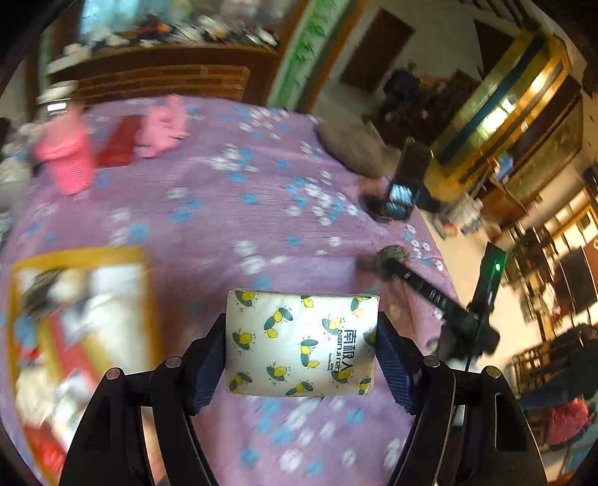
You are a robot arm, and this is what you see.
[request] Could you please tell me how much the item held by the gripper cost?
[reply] Sorry, the photo can't tell me that.
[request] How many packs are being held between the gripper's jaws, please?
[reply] There is one pack held between the jaws.
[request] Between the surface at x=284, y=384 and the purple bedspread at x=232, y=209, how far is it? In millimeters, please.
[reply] Looks like 297mm.
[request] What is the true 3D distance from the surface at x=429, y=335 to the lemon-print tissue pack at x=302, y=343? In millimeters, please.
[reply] 369mm or so.
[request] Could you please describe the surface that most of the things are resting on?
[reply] They are resting on a purple cloth with a blue and white floral pattern.
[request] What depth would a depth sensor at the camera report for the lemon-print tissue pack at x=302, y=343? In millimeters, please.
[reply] 99mm.
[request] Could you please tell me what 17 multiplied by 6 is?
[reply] 17 multiplied by 6 is 102.
